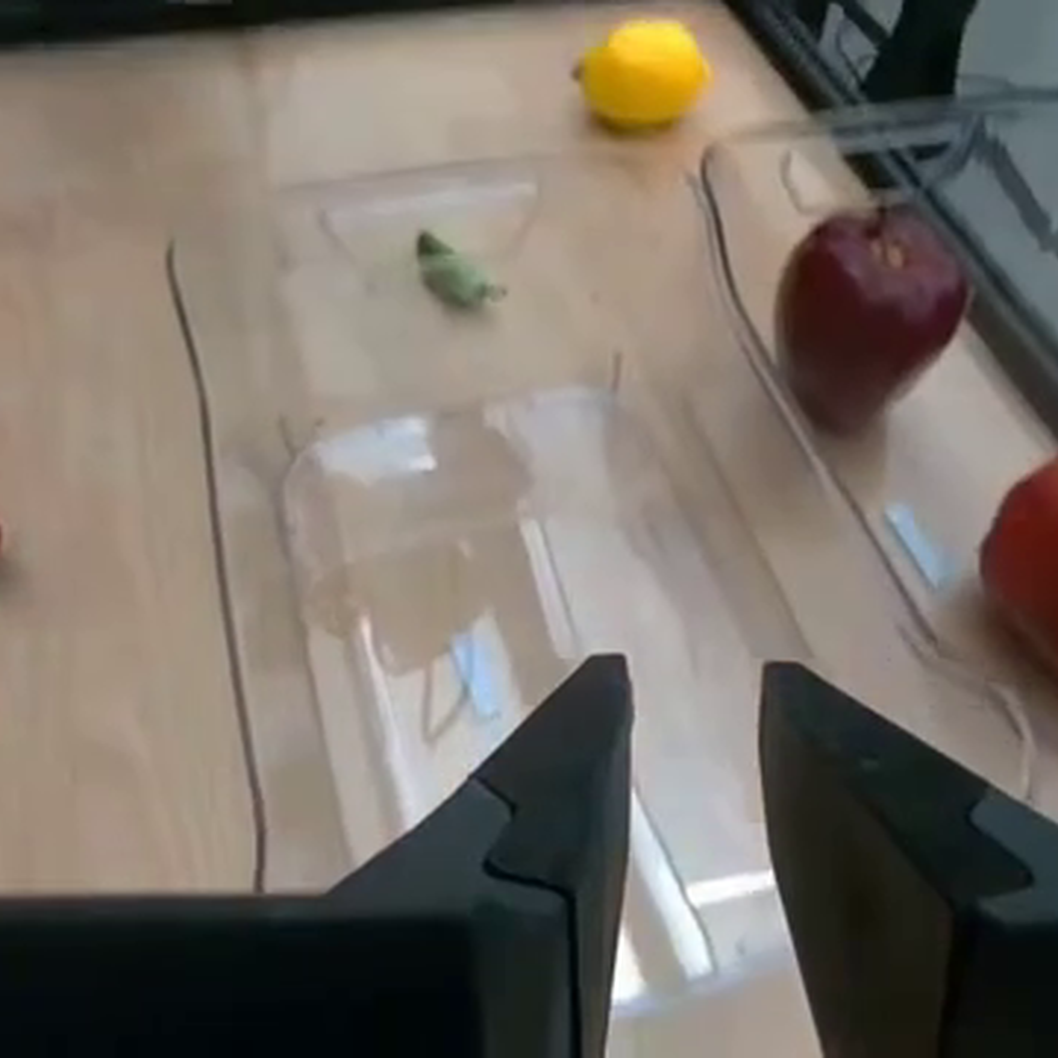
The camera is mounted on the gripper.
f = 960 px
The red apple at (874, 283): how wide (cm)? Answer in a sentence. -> To fit around the red apple at (874, 283), the fingers should spread 7.2 centimetres.
